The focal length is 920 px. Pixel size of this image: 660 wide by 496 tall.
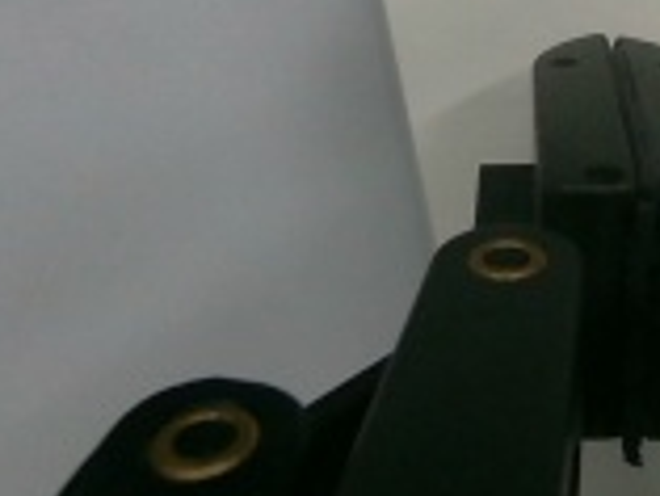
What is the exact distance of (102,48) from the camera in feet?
0.510

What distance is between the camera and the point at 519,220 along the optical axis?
8.8cm

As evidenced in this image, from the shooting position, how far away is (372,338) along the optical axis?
134 millimetres

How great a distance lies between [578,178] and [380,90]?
70mm

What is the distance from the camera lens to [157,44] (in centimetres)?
15.4

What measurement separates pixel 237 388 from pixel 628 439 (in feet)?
0.122

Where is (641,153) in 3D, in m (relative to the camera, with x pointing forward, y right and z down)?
(0.081, 0.029, -0.009)

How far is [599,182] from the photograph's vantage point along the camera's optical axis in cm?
7.9

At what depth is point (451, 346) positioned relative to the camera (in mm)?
67

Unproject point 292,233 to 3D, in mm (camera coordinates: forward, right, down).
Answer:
(141, -5, -2)

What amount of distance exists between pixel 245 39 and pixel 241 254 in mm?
36

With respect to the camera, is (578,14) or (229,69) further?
(229,69)

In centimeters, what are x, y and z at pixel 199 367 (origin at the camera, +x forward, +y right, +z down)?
(13.7, -1.7, 1.6)

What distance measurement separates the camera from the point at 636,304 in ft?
0.261

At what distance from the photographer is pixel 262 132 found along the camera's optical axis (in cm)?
14.6

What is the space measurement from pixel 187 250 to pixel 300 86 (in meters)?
0.030

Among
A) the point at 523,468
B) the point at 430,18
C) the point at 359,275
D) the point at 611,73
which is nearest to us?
the point at 523,468

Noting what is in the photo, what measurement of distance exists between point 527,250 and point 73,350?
8.4 centimetres

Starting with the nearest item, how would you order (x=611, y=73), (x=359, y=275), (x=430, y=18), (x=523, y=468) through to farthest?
(x=523, y=468), (x=611, y=73), (x=430, y=18), (x=359, y=275)

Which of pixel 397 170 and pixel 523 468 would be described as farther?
pixel 397 170

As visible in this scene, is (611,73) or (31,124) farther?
(31,124)

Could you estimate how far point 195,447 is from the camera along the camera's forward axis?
0.219ft
